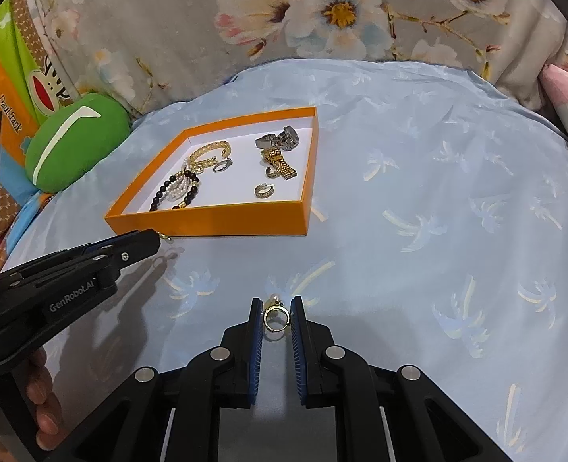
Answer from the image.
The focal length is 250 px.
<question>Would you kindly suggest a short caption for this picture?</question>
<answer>Gripper reaching for small jewellery</answer>
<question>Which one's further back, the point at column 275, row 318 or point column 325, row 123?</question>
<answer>Point column 325, row 123.</answer>
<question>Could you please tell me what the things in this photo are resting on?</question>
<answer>They are resting on a pale blue-grey fabric with a floral pattern.</answer>
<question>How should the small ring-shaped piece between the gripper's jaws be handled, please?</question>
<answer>Gently, with a light grip</answer>
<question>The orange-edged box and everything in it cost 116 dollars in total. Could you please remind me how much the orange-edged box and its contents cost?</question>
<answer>They cost 116 dollars in total.</answer>
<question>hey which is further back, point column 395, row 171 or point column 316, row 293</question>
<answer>Point column 395, row 171.</answer>
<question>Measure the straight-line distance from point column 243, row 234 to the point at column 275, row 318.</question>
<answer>78 mm.</answer>
